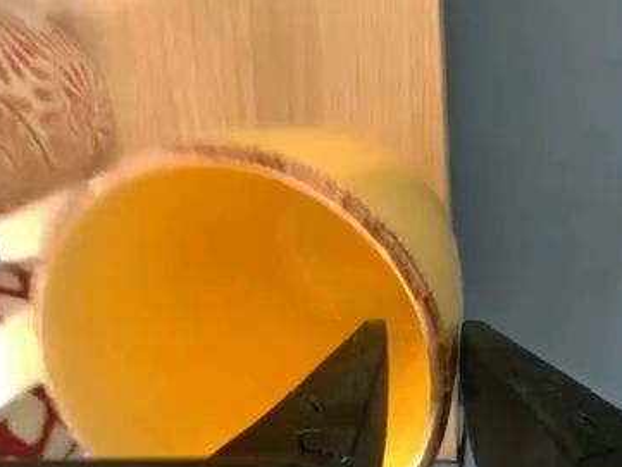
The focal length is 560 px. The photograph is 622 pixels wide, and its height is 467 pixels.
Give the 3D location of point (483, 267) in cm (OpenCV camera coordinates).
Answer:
(7.5, 1.5, 23.5)

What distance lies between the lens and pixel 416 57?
0.183 m

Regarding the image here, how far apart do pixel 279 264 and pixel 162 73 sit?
0.303ft

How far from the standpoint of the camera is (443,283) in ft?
0.346

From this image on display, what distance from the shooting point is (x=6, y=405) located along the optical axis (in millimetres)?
153

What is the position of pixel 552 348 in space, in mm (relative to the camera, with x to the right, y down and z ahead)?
(106, 51, 235)

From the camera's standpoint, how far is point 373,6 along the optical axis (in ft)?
0.600

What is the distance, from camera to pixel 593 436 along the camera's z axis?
0.058m

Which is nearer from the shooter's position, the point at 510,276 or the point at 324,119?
the point at 324,119

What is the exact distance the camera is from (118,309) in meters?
0.133

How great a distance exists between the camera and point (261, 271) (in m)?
0.166

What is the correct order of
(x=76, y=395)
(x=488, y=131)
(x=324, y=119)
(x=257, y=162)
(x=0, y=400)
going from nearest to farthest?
(x=257, y=162), (x=76, y=395), (x=0, y=400), (x=324, y=119), (x=488, y=131)

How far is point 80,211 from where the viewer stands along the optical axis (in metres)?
0.112

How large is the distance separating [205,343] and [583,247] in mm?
157

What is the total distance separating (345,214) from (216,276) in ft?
0.237

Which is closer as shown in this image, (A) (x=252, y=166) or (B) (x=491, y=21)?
(A) (x=252, y=166)

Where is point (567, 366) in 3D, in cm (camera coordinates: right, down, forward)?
(11.4, 5.9, 23.4)

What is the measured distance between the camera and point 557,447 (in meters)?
0.058

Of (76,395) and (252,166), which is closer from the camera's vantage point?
(252,166)

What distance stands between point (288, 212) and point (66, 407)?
0.076 m

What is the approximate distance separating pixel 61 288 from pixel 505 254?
174 millimetres

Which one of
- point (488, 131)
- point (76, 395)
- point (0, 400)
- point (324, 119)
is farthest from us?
point (488, 131)

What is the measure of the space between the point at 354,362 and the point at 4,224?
22.2 centimetres
